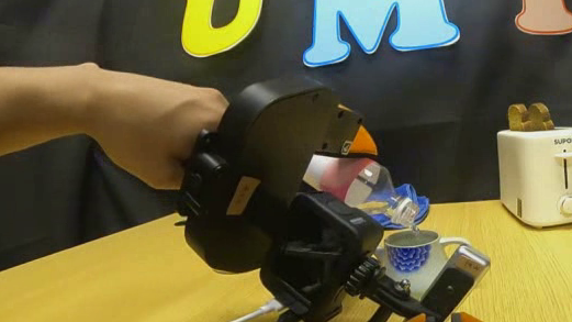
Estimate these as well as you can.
I need the actual distance from the surface at 544,93 to the surface at 362,26, not the on-screen one.

43.2 cm

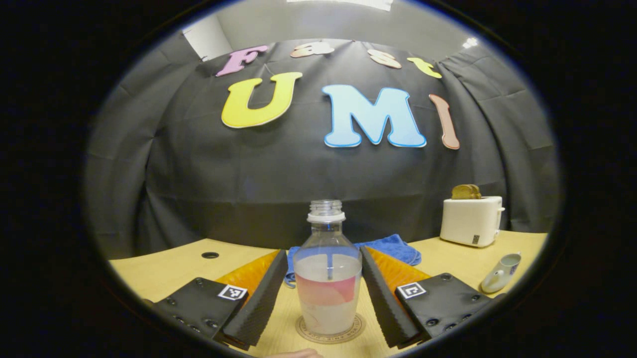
I need the actual distance from the surface at 262,230 to the surface at 349,257, not the on-screen one.

46.9 cm

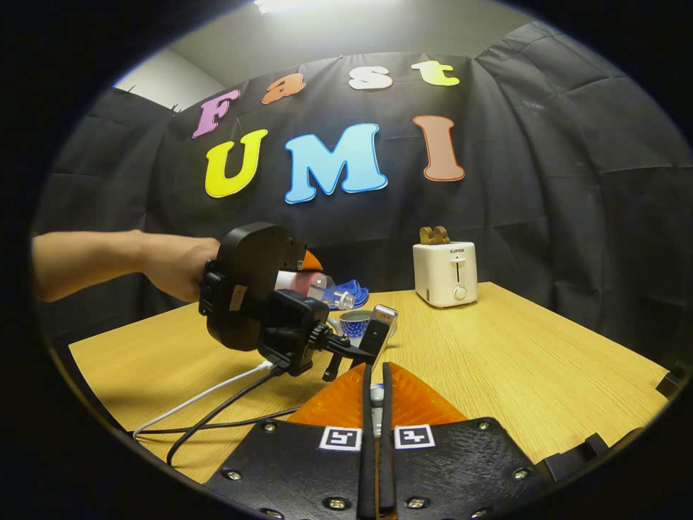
I need the actual distance from the surface at 364,90 to the surface at 460,427, not the on-screen one.

107.2 cm

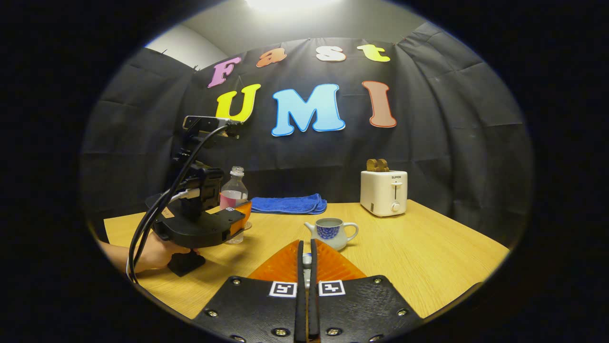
I need the actual distance from the surface at 284,205 to the surface at 361,172, not the on-screen one.

36.1 cm

